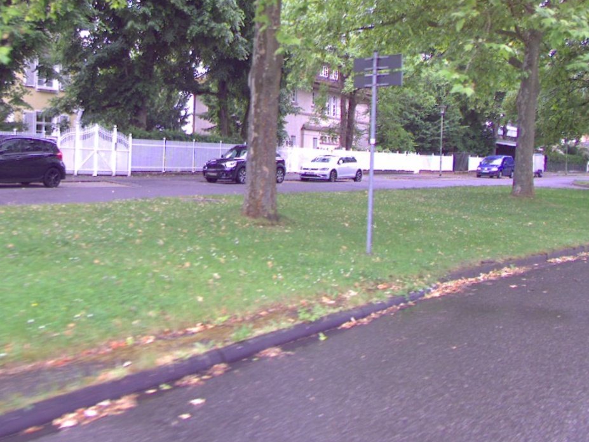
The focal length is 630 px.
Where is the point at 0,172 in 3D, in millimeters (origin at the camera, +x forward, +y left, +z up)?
(16691, 8287, 1265)

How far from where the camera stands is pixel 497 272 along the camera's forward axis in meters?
10.5

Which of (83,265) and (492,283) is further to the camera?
(492,283)

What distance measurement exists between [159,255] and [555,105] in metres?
27.0

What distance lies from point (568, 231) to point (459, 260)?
6360 mm

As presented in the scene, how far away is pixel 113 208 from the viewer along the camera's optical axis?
1113 centimetres

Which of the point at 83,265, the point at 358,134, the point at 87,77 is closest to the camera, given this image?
the point at 83,265

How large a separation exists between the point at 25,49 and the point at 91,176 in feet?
17.5

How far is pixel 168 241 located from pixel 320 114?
46422mm

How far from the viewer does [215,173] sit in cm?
2597

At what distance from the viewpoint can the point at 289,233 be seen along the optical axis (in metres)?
10.4

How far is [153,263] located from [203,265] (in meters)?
0.61

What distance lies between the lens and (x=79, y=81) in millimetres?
29558

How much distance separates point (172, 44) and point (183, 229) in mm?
22305

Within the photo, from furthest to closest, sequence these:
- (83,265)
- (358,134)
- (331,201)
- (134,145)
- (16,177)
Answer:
1. (358,134)
2. (134,145)
3. (16,177)
4. (331,201)
5. (83,265)

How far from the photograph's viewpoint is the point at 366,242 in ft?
35.0

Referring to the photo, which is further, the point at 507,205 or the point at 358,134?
the point at 358,134

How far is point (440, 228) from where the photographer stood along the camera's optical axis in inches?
528

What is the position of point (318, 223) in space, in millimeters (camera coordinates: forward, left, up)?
(12028, -394, -43)

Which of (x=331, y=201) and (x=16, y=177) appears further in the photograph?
(x=16, y=177)

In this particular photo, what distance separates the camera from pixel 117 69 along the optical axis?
1245 inches

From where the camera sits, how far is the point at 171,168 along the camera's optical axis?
2968 centimetres

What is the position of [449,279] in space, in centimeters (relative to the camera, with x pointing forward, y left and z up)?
(933, -205, -75)
